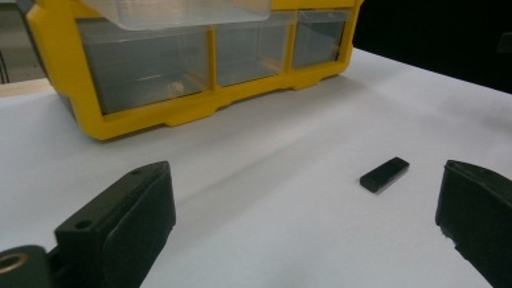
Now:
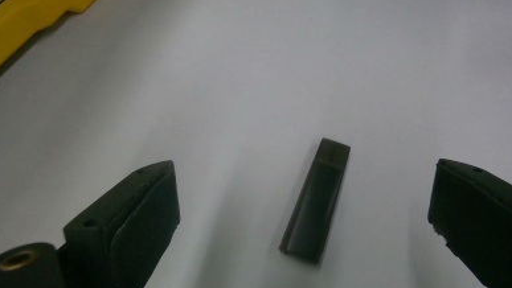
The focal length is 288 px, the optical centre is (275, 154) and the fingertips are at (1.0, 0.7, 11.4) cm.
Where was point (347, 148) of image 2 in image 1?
[407, 163]
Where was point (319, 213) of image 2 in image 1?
[383, 175]
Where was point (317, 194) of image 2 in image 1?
[385, 170]
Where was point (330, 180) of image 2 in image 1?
[394, 168]
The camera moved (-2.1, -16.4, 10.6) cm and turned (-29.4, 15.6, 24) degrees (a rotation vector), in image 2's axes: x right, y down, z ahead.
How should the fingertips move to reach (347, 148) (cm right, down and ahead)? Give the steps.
Same point in image 1: (407, 163)
Lens distortion: small
Without the rotation = (407, 163) rotated by (29.4, -15.6, -24) degrees = (294, -33)
Shift in y = -33 - 148 = -181 px
Pixels from centre = -33 - 154 = -187 px
Depth = (focal length · move down - pixels from centre · move ahead) / shift = (288 · (-16.4) - (-187) · 10.6) / (-181) = (-4723.2 - (-1982.2)) / (-181) = -2741 / (-181) = 15.1 cm
Right of the camera = (x - centre x) · depth / focal length = (347 - 275) · 15.1 / 288 = 3.8 cm
Down from the camera = (y - centre y) · depth / focal length = (148 - 154) · 15.1 / 288 = -0.3 cm
Offset = (right, down, depth) - fingertips = (3.8, -0.3, 15.1) - (1.0, 0.7, 11.4) = (2.8, -1.0, 3.7) cm
Is that point where the fingertips would close? no
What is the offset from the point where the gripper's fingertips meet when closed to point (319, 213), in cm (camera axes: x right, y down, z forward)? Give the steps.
Same point in image 1: (383, 175)
Lens distortion: small
Without the rotation = (383, 175) rotated by (29.4, -15.6, -24) degrees = (275, -9)
Shift in y = -9 - 213 = -222 px
Pixels from centre = -9 - 154 = -163 px
Depth = (focal length · move down - pixels from centre · move ahead) / shift = (288 · (-16.4) - (-163) · 10.6) / (-222) = (-4723.2 - (-1727.8)) / (-222) = -2995.4 / (-222) = 13.5 cm
Right of the camera = (x - centre x) · depth / focal length = (319 - 275) · 13.5 / 288 = 2.1 cm
Down from the camera = (y - centre y) · depth / focal length = (213 - 154) · 13.5 / 288 = 2.8 cm
Offset = (right, down, depth) - fingertips = (2.1, 2.8, 13.5) - (1.0, 0.7, 11.4) = (1.1, 2.1, 2.1) cm
Is that point where the fingertips would close? no
